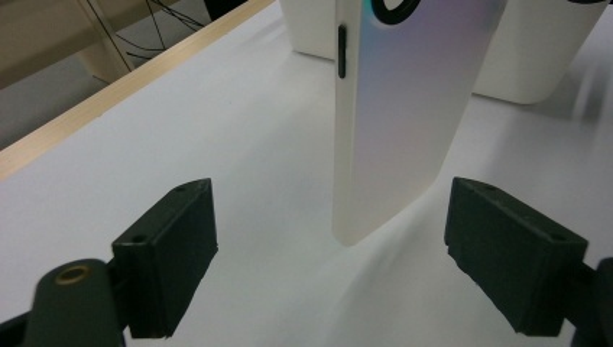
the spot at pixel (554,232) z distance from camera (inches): 2.7
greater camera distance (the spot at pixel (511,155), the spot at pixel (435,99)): spot at pixel (511,155)
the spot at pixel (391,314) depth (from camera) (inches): 6.8
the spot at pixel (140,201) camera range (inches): 9.9
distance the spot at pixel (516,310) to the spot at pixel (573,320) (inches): 0.4
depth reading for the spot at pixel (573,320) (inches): 2.6
